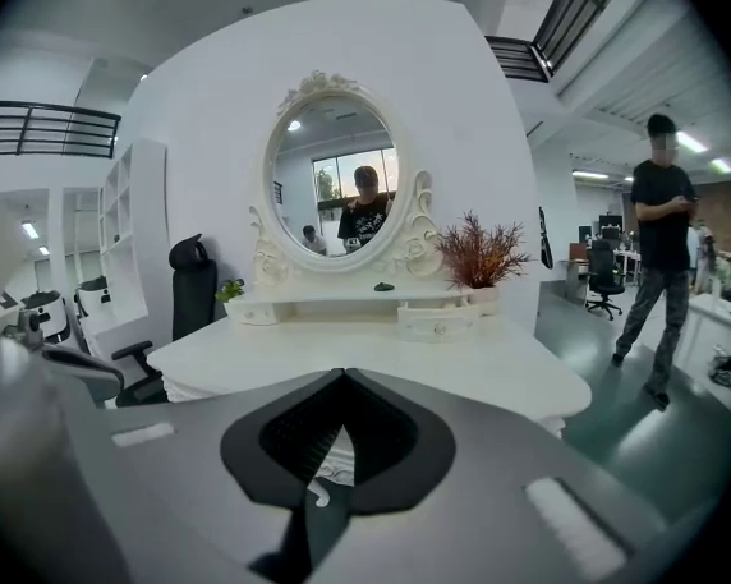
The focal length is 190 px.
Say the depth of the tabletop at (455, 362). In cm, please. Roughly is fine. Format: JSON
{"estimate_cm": 34}
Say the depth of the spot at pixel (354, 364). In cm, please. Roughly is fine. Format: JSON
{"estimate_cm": 36}
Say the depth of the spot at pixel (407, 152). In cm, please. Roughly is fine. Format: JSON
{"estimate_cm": 48}
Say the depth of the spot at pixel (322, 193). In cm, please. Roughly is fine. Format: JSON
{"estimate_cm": 59}
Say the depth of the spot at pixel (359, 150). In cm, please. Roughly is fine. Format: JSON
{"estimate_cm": 53}
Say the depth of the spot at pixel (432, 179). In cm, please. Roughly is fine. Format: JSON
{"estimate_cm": 50}
